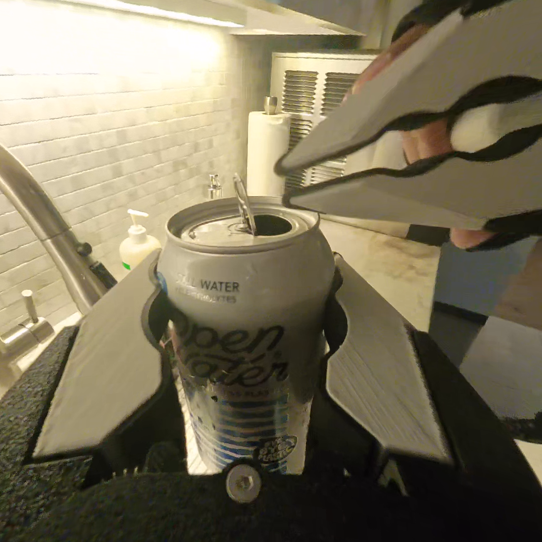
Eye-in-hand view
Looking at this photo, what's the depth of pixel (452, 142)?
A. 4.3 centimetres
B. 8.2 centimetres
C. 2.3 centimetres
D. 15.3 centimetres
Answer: D
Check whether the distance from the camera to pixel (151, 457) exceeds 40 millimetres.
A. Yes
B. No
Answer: A
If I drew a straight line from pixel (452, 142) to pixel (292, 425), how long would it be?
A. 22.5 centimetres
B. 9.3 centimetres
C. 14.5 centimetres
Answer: C
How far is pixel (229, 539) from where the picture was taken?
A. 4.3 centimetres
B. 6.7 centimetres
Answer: A
